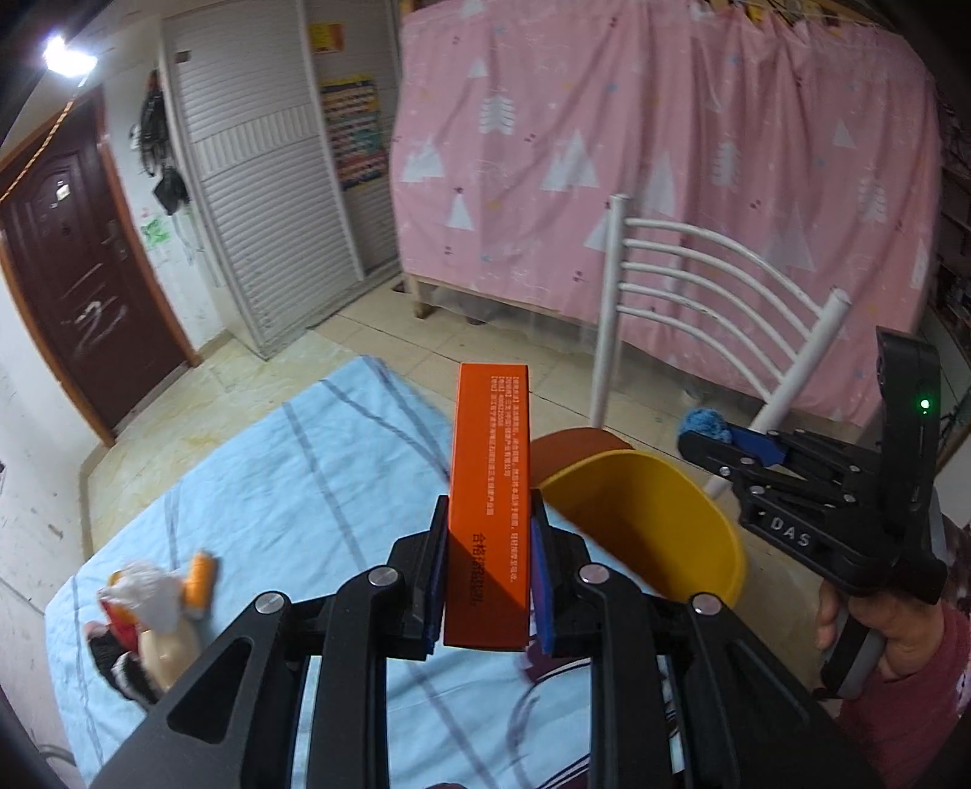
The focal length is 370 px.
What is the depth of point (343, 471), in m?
0.28
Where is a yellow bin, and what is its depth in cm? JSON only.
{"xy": [686, 546], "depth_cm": 39.4}
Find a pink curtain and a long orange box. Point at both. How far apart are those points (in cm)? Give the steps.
Pink curtain: pixel (668, 152), depth ≈ 79.2 cm
Long orange box: pixel (490, 485), depth ≈ 10.7 cm
Offset in the image plane ≈ 94.4 cm
Depth offset = 79.2 - 10.7 = 68.5 cm
Total distance = √(offset in the image plane² + depth offset²) = √(94.4² + 68.5²) = 116.6 cm
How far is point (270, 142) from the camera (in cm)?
118.7
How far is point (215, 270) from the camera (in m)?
1.39
